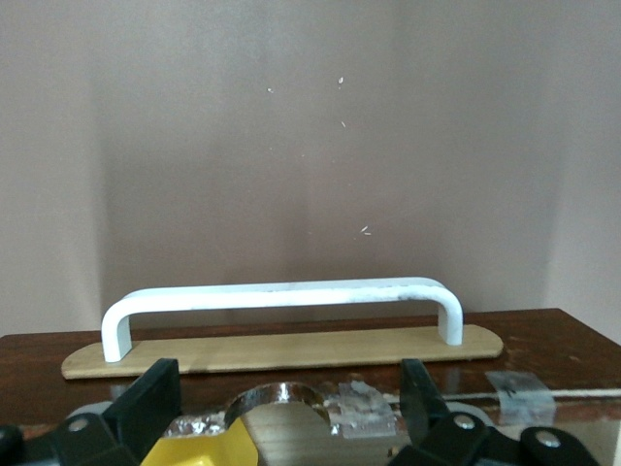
The white handle left of the gripper?
Answer: No
How far must the jaws travel forward to reach the level of the white handle? No need to be exact. Tell me briefly.
Answer: Something like 4 cm.
wrist view, fingers at the white handle, up or down? Tell me briefly.
Answer: Up.
